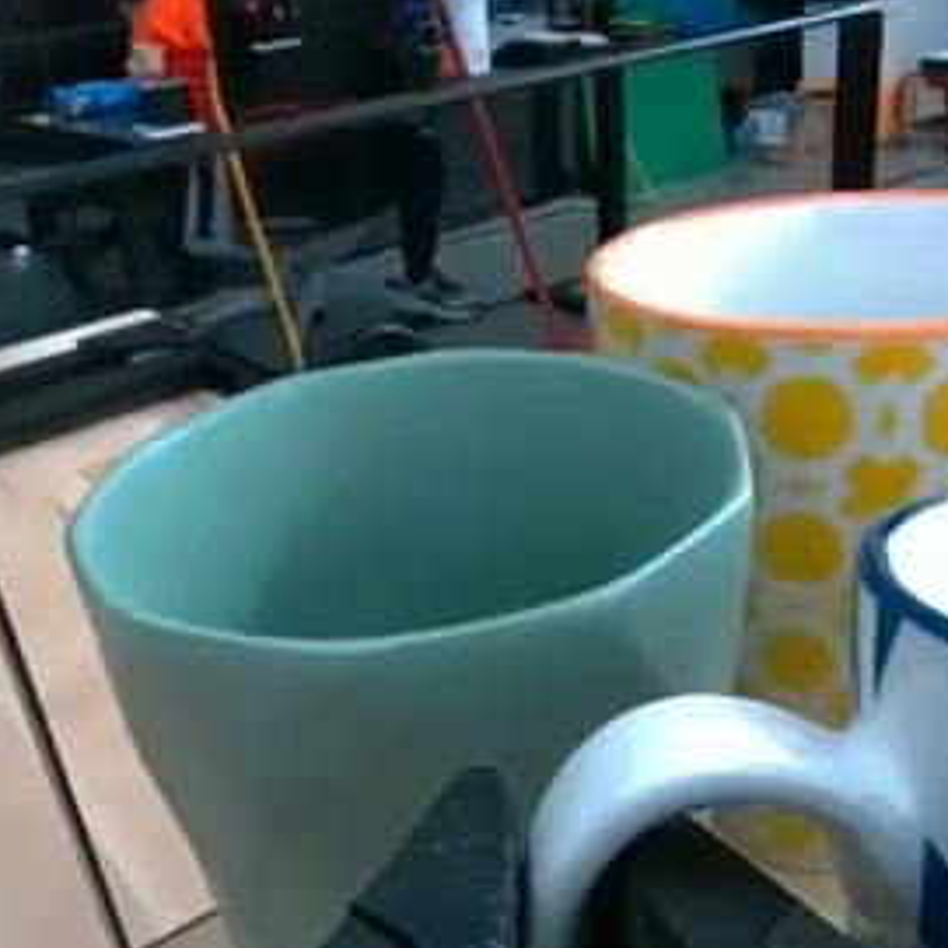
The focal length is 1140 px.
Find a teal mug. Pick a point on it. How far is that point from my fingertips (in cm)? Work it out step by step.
Where the fingertips would meet: at (545, 818), depth ≈ 10.9 cm
Teal mug: at (414, 659), depth ≈ 11.4 cm
Forward = object depth − fingertip depth = 11.4 − 10.9 = 0.5 cm
Right of the fingertips ≈ -1.3 cm
Down from the fingertips ≈ -1.5 cm
Distance = √(forward² + right² + down²) = √(0.5² + (-1.3)² + (-1.5)²) = 2.0 cm
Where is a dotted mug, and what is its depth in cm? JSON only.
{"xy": [886, 379], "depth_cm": 15.0}
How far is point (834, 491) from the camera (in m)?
0.160
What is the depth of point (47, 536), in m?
0.482
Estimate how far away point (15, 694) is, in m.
0.379
